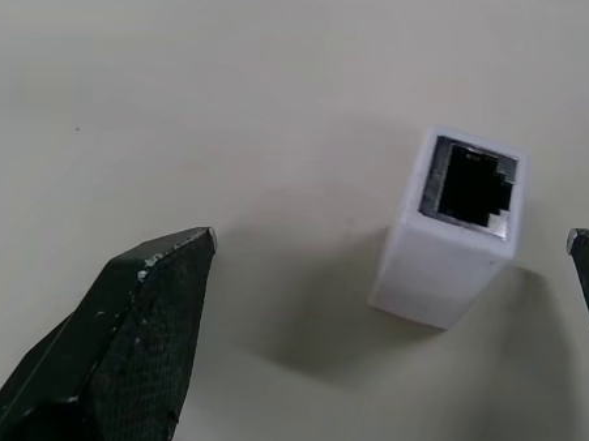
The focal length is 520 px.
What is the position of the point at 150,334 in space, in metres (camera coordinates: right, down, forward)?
(-0.019, 0.015, 0.072)

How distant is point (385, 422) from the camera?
92mm

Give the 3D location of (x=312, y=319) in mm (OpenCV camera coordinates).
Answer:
(4, 19, 101)

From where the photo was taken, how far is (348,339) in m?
0.10

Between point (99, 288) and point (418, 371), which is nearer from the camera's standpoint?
point (99, 288)

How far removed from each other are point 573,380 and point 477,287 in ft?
0.10

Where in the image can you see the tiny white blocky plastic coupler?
(455, 227)

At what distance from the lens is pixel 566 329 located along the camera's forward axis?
10.1 centimetres

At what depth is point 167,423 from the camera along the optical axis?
7.8 cm

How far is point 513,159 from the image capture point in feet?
0.28

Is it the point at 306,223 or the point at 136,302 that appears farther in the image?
the point at 306,223

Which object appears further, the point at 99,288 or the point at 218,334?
the point at 218,334

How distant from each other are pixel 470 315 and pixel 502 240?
27 millimetres

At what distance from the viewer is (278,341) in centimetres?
9.8

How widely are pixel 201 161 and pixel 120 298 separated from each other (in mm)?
54

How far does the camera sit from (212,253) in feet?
0.30

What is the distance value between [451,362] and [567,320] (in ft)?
0.09

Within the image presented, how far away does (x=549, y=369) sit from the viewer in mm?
97
